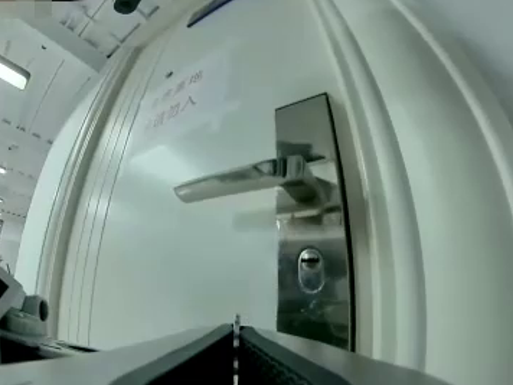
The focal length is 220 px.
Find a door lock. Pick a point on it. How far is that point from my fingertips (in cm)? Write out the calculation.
Where the fingertips would meet: at (233, 321), depth ≈ 10.7 cm
Door lock: at (309, 270), depth ≈ 18.2 cm
Ahead = object depth - fingertip depth = 18.2 - 10.7 = 7.5 cm
Right of the fingertips ≈ 6.1 cm
Down from the fingertips ≈ -0.9 cm
Straight-line distance = √(ahead² + right² + down²) = √(7.5² + 6.1² + (-0.9)²) = 9.7 cm
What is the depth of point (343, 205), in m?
0.181
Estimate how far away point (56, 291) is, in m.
0.558
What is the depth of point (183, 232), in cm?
30.1
